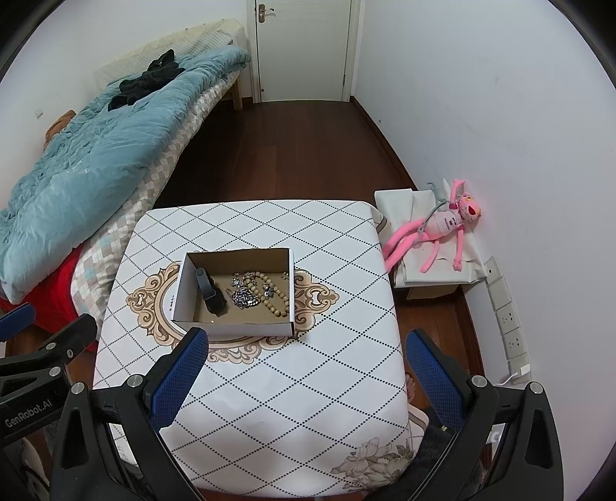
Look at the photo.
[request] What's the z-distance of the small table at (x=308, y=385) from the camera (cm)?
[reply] 31.8 centimeters.
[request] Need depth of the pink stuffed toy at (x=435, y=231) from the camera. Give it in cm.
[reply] 75.4 centimeters.
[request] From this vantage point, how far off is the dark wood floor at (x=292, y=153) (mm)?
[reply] 1369 millimeters.
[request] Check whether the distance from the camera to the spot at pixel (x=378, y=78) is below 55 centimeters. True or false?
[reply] False.
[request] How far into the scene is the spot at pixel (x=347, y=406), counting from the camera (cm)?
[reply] 30.1 centimeters.
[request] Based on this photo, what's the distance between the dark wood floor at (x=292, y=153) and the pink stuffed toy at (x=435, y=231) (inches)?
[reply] 39.2 inches.
